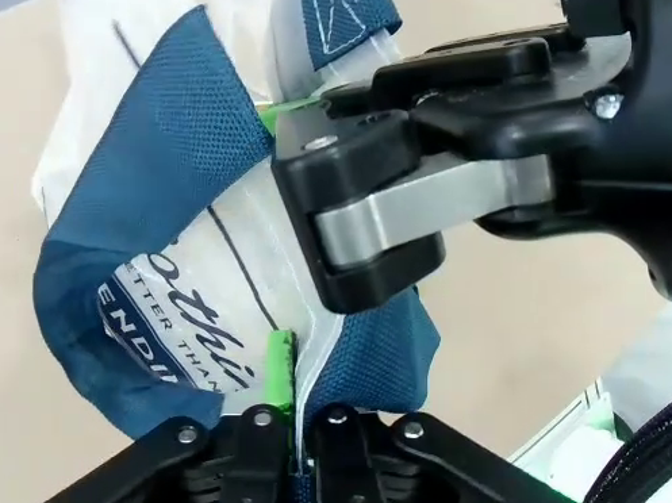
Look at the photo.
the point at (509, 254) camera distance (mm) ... 487
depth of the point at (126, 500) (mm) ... 83
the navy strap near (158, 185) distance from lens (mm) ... 126
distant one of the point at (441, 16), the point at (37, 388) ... point at (441, 16)
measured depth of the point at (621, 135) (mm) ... 60
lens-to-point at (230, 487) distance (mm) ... 85
